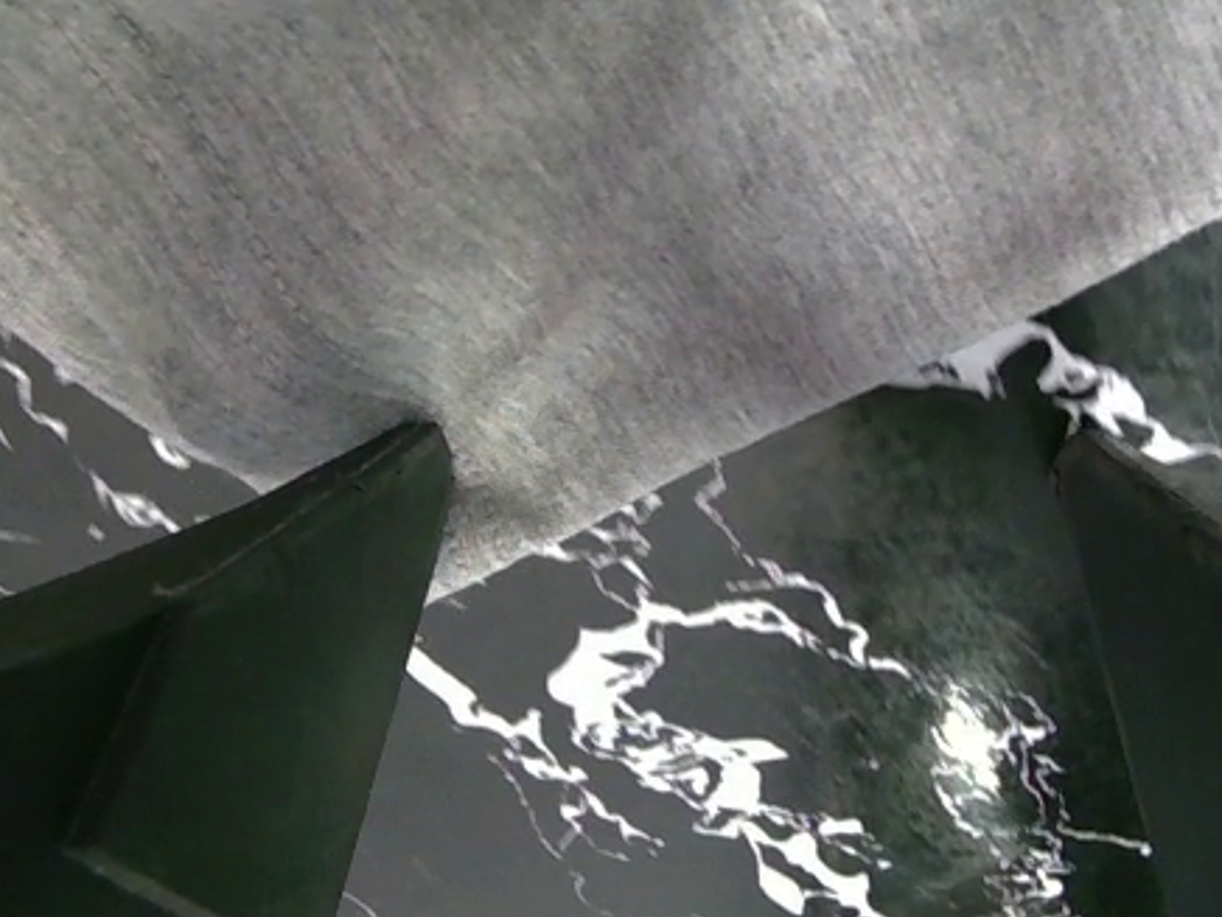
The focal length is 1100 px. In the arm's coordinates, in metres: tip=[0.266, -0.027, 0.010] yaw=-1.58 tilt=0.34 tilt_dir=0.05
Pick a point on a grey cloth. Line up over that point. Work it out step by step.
Grey cloth: pixel (581, 51)
Going straight down, the gripper lands at: (750, 448)
Error right in the image ≈ -0.020 m
Error up in the image ≈ 0.056 m
Image right, in the arm's axes = (cos(yaw), sin(yaw)) = (cos(-1.58), sin(-1.58)) = (-0.009, -1.000)
Image up, in the arm's axes = (-sin(yaw), cos(yaw)) = (1.000, -0.009)
Move = error right * image right + error up * image up = -0.020 * (-0.009, -1.000) + 0.056 * (1.000, -0.009) = (0.056, 0.019) m
New position = tip + move = (0.266, -0.027) + (0.056, 0.019) = (0.322, -0.008) m
Distance to move = sqrt(0.056^2 + 0.019^2) = 0.059 m
Already lined up (within 0.02 m)? 0.059 >= 0.02, so no
